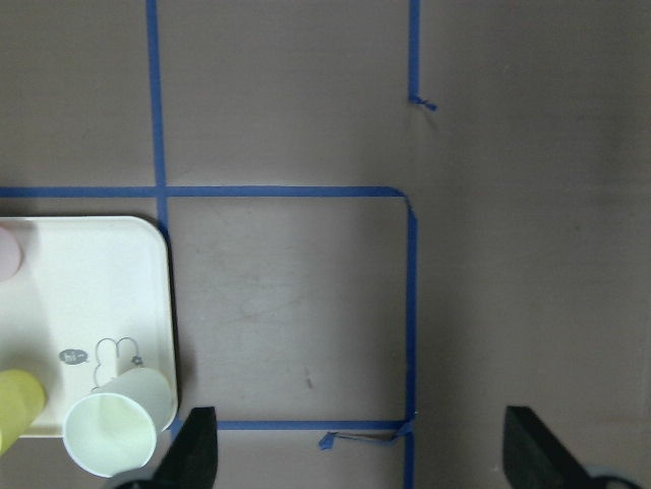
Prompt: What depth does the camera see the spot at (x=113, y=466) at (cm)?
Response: 41 cm.

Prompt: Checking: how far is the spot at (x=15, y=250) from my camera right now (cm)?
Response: 45 cm.

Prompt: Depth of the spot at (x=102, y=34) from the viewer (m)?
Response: 0.43 m.

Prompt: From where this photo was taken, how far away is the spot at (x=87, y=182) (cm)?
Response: 45 cm.

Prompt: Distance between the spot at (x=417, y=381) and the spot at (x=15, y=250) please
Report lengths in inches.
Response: 16 in.

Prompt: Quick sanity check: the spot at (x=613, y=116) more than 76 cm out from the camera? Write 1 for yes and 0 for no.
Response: 0

